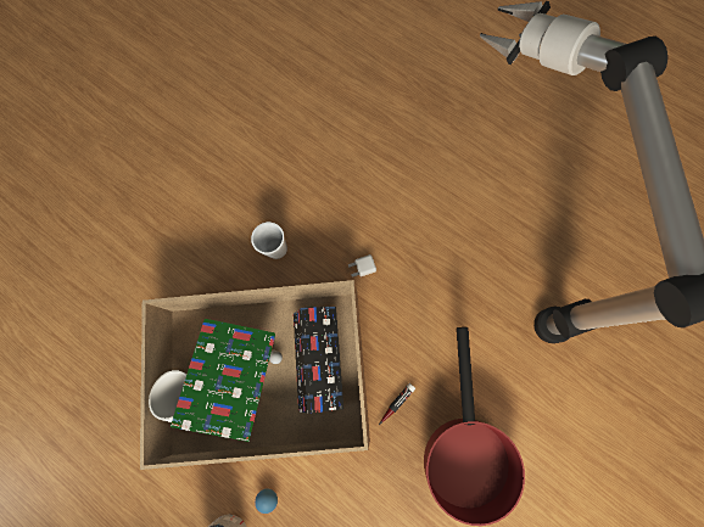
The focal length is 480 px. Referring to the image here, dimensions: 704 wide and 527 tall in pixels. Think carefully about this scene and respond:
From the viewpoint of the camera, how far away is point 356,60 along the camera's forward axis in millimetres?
1131

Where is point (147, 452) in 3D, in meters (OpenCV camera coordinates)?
(-0.365, 0.338, 0.859)

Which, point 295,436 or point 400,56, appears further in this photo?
point 400,56

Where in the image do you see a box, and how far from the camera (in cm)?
(318, 359), 89.2 cm

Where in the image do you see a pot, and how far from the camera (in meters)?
(473, 460), 0.911 meters

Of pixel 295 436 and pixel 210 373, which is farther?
pixel 295 436

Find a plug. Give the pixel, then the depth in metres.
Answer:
(363, 265), 0.992 metres

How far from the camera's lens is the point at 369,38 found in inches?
44.98

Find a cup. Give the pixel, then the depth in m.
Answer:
(269, 240), 1.033 m

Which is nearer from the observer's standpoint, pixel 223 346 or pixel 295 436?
pixel 223 346

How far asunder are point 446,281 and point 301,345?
1.080 feet

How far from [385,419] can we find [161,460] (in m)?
0.422

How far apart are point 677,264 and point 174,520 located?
0.951m

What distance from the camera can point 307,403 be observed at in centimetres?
86.6

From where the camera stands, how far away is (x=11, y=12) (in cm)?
122.6

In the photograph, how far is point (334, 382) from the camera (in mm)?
890

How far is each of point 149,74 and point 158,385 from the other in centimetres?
74.0

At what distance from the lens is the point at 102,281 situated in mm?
1048

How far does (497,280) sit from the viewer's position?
3.251ft

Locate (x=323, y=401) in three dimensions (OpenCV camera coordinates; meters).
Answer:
(-0.052, 0.252, 0.876)

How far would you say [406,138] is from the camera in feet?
3.536
